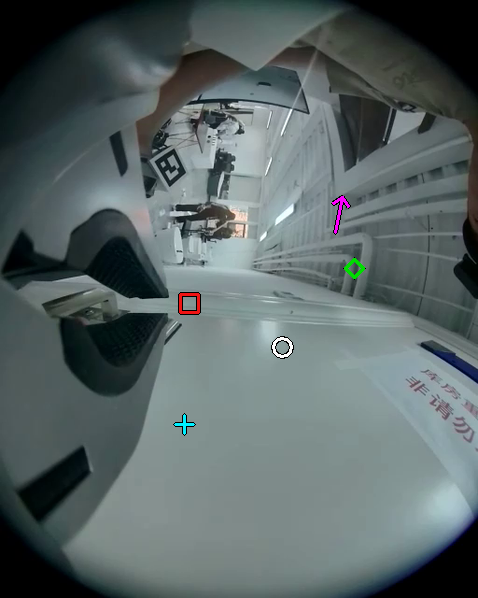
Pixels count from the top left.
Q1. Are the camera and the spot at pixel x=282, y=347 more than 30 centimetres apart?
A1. No

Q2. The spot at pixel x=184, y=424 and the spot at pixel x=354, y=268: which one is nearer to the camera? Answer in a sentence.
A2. The spot at pixel x=184, y=424 is nearer.

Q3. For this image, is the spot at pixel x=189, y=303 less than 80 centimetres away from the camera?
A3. Yes

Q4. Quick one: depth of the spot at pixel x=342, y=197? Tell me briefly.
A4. Around 113.8 centimetres.

